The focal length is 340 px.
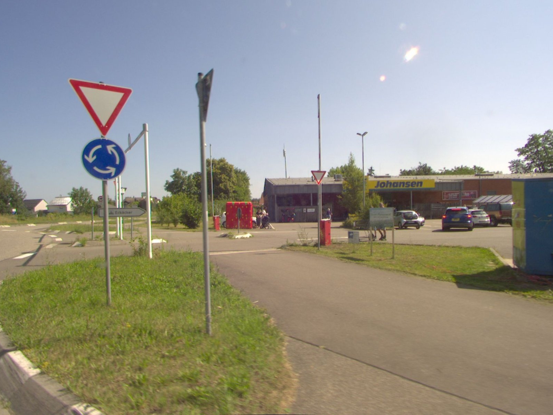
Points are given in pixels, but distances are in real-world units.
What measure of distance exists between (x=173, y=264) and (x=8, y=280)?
3.67 metres

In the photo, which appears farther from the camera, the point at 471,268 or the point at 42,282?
the point at 471,268

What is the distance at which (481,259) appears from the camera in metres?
10.2

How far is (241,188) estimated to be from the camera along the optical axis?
246 ft

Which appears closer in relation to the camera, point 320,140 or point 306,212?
point 320,140

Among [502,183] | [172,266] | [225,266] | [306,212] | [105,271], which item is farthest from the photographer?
[502,183]

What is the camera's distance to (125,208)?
15355mm

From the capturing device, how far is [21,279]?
6.61 metres

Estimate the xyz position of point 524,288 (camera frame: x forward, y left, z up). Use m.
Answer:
(6.79, -4.96, -1.56)

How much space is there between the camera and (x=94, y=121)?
4.82 m

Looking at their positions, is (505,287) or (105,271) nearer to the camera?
(505,287)

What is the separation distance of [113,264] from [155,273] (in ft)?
5.75

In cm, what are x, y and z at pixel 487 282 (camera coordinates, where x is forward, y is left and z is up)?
(744, -462, -158)

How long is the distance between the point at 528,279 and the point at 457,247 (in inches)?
214

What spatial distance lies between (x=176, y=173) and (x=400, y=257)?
186 ft

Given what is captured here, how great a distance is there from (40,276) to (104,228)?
15676 mm

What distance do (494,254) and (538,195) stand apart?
3819 millimetres

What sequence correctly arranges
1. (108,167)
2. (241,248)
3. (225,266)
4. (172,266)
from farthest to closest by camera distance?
(241,248) > (225,266) > (172,266) > (108,167)

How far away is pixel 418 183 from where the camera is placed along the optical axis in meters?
42.9

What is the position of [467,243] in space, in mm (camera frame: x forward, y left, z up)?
(14622, -8189, -1474)

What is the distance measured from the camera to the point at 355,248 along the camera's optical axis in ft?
42.4

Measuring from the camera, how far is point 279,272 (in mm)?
8339

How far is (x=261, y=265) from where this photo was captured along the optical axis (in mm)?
9599
